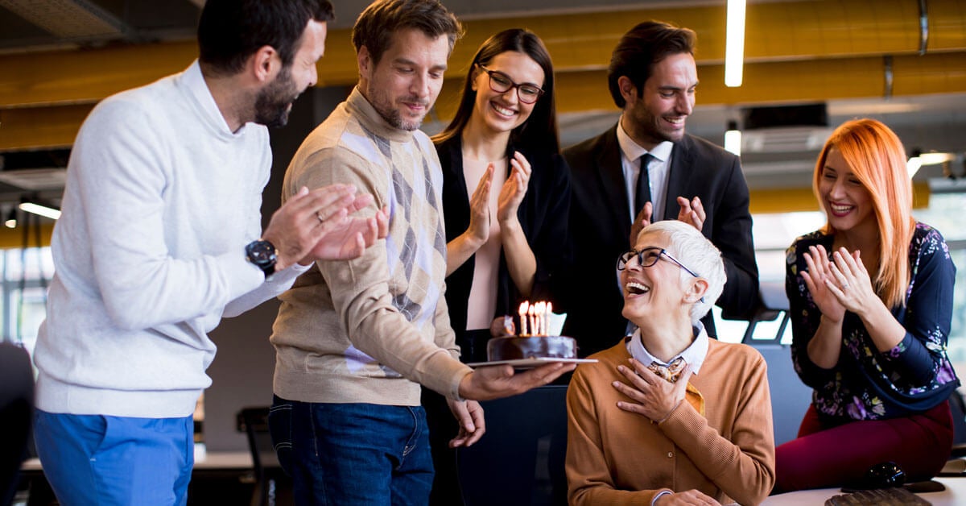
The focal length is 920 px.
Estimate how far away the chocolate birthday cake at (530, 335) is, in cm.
167.5
